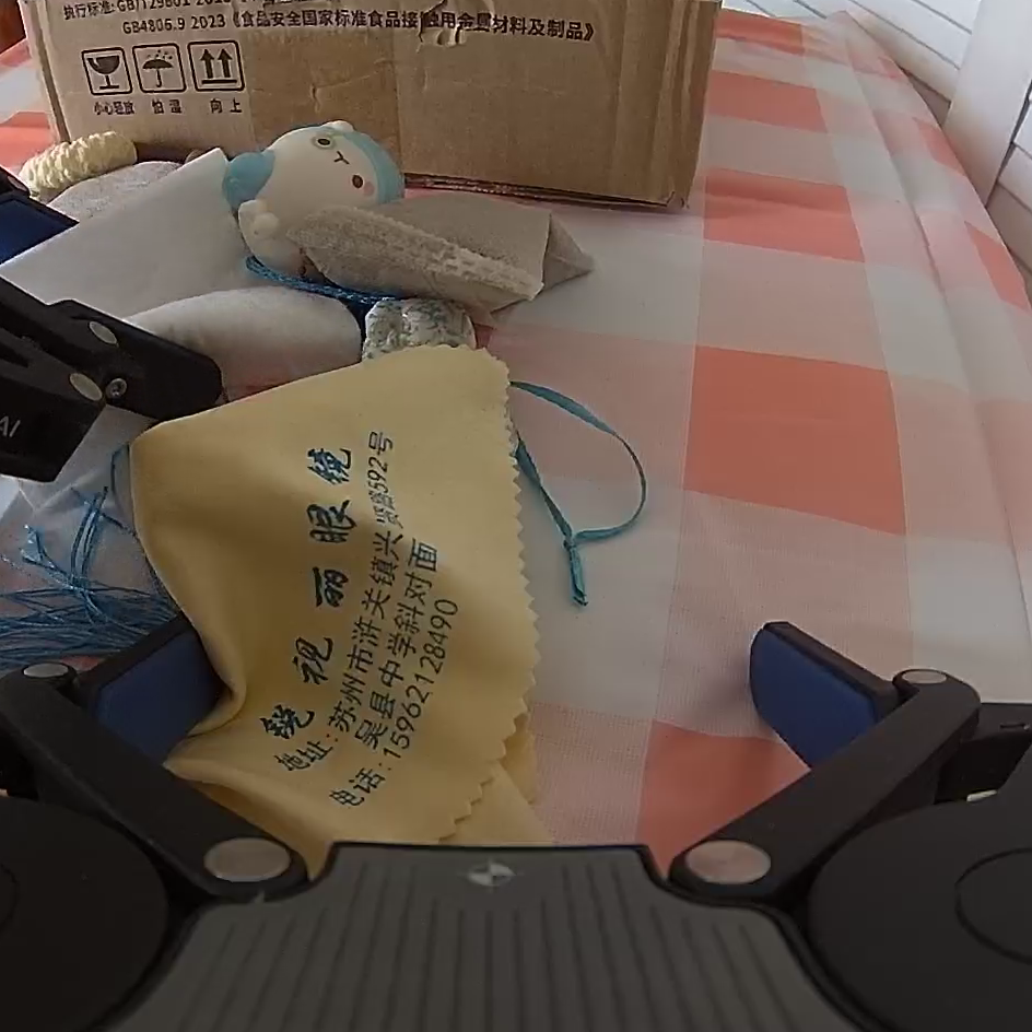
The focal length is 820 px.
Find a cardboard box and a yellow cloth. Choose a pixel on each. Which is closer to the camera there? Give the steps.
Cardboard box: at (544, 58), depth ≈ 23.1 cm
Yellow cloth: at (331, 527), depth ≈ 12.8 cm
Comparison: 12.8 < 23.1
Closer: yellow cloth
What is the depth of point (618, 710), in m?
0.14
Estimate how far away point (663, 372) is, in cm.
20.9
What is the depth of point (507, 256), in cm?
19.6
